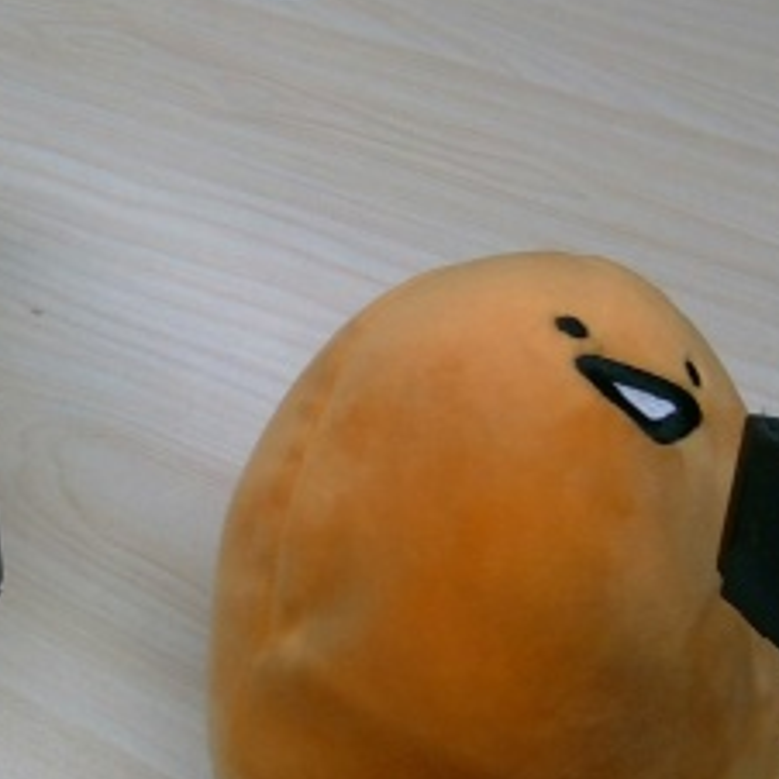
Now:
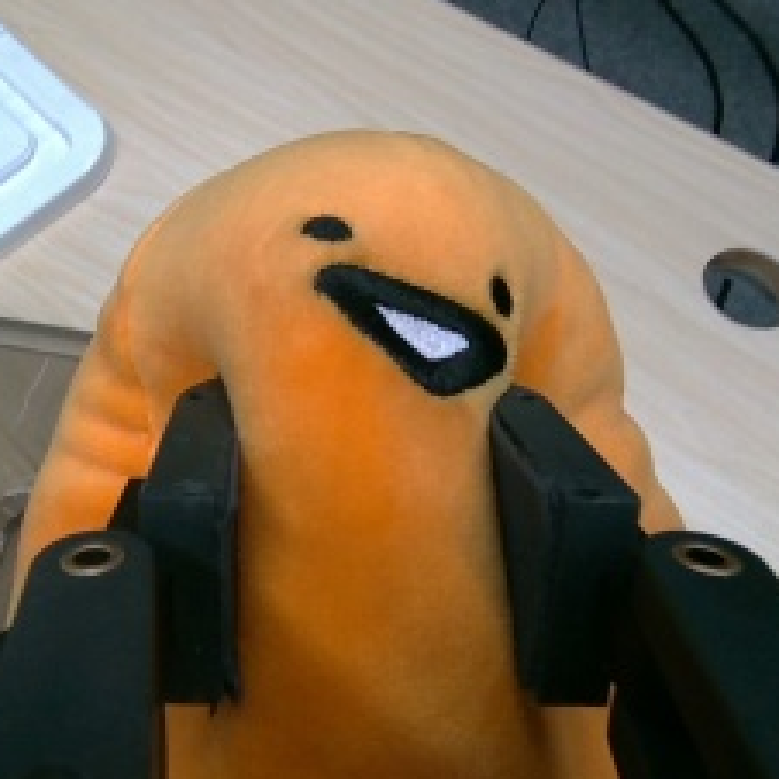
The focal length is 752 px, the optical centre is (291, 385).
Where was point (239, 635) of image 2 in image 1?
moved
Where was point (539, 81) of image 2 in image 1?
out of view
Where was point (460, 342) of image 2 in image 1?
moved
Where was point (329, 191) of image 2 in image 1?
moved
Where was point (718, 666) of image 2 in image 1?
on the gripper
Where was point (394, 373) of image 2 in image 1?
moved
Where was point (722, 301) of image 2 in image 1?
out of view
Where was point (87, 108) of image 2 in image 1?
out of view
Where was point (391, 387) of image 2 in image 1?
moved
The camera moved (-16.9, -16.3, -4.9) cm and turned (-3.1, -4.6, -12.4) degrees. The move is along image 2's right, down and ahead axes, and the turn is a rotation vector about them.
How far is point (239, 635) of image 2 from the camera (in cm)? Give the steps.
In image 1: it moved, so can't triangulate
Depth by eye: about 8.0 cm
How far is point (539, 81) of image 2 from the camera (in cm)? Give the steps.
In image 1: out of view, so can't triangulate
Depth by eye: about 45.9 cm
